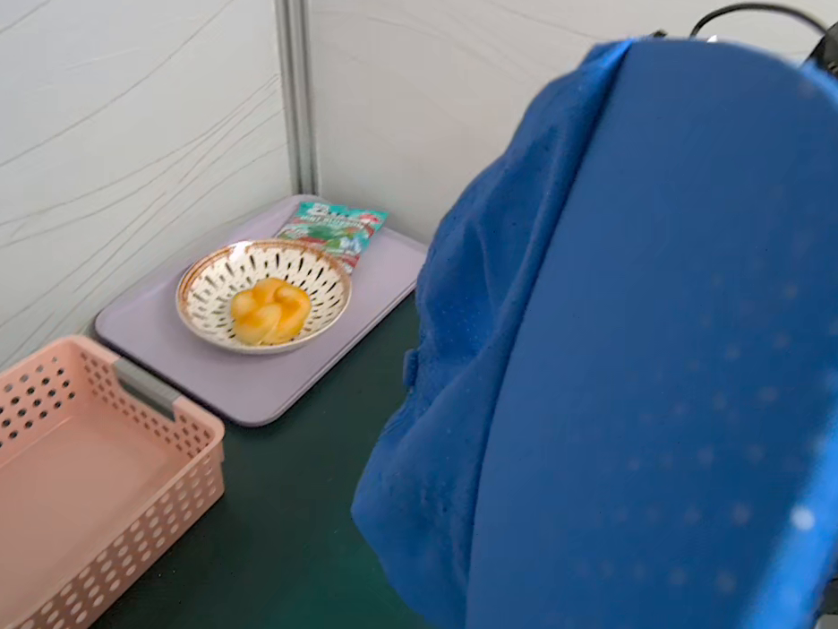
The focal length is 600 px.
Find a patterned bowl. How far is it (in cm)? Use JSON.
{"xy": [252, 260], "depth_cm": 77.1}
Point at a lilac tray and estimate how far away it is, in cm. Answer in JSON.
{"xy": [245, 387], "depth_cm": 65.7}
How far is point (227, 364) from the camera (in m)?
0.675
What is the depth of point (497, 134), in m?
0.764
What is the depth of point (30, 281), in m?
0.621
